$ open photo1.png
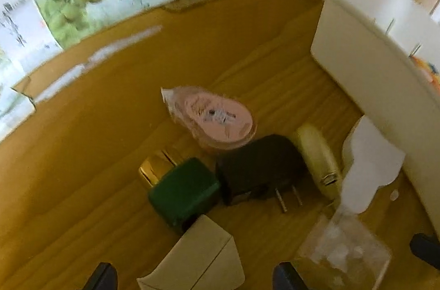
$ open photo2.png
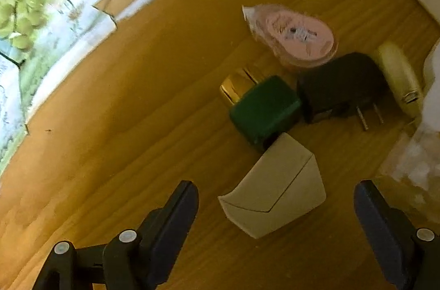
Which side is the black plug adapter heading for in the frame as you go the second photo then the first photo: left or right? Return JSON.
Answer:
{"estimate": "left"}
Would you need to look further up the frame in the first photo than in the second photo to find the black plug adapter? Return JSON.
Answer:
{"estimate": "no"}
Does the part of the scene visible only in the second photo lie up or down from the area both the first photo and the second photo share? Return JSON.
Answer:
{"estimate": "down"}
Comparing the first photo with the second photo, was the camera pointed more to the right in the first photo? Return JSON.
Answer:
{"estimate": "yes"}
